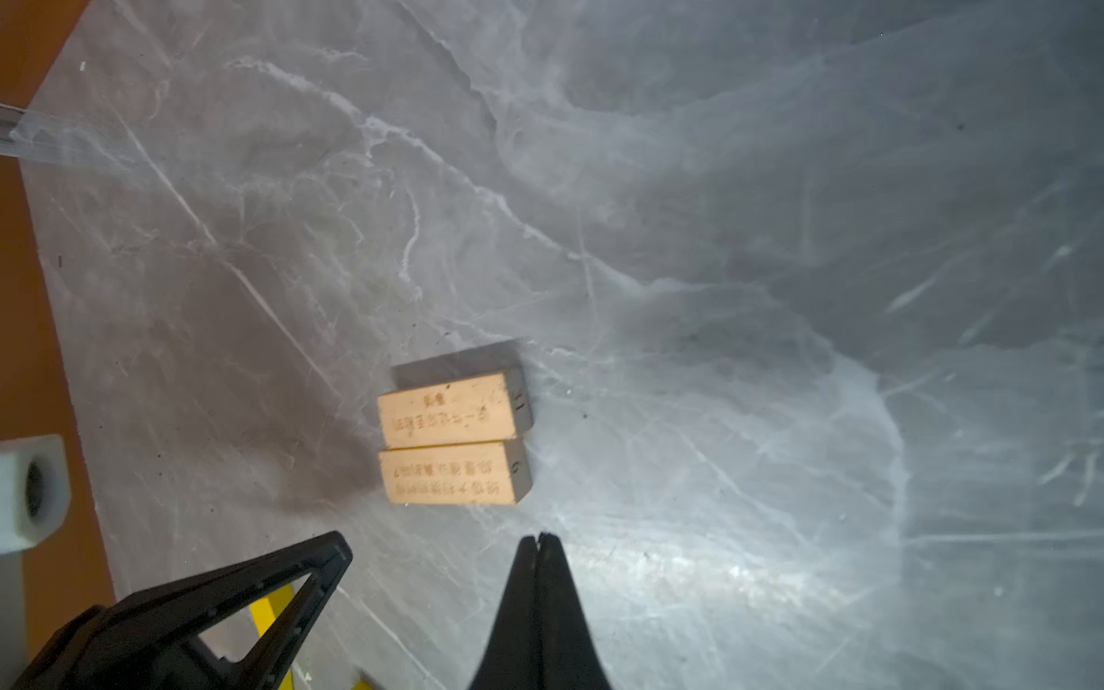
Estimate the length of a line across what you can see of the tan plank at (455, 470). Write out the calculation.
Actual span ≈ 2.4 cm
Edge pixels: (453, 445), (458, 503)
Span in the image = √((458 − 453)² + (503 − 445)²) = 58 px
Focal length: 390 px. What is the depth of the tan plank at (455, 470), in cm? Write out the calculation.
Depth = focal length × actual span / span in the image = 390 × 2.4 / 58 = 16.1 cm
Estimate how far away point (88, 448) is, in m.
0.444
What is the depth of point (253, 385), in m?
0.262
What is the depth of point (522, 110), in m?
0.149
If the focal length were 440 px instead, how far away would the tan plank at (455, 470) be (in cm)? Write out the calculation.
Depth = focal length × actual span / span in the image = 440 × 2.4 / 58 = 18.2 cm
